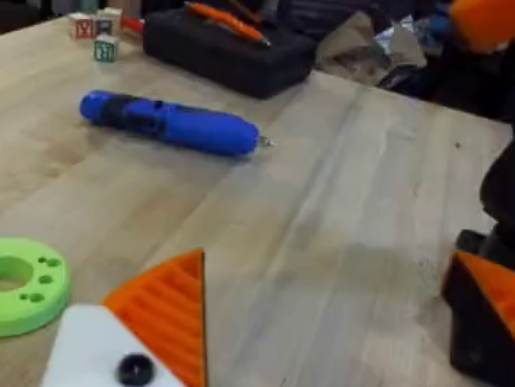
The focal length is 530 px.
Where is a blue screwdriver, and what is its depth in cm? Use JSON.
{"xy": [171, 119], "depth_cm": 59.0}
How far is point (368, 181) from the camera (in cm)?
61.3
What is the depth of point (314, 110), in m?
0.768
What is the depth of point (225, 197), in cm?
54.0
